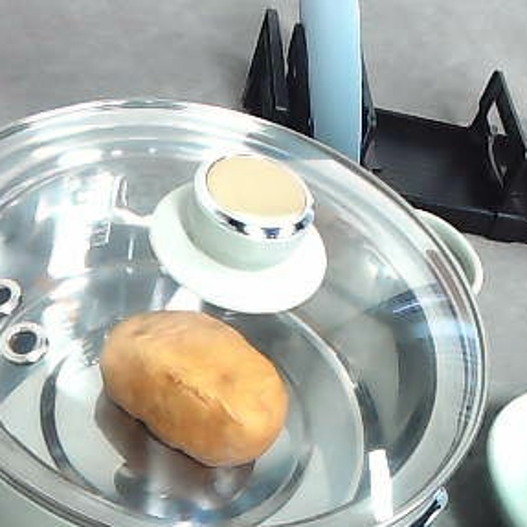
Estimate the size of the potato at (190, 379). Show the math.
Real size ≈ 9.1 cm
Edges: (118, 325), (272, 440)
Apparent size = sqrt((272 - 118)^2 + (440 - 325)^2) = 192 px
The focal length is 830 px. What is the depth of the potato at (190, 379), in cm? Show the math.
Depth = focal length * real size / apparent size = 830 * 9.1 / 192 = 39.3 cm
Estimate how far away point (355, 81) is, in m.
0.522
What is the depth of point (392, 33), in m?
0.815
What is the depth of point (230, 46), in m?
0.719
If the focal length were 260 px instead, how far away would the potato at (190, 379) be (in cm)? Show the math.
Depth = focal length * real size / apparent size = 260 * 9.1 / 192 = 12.3 cm
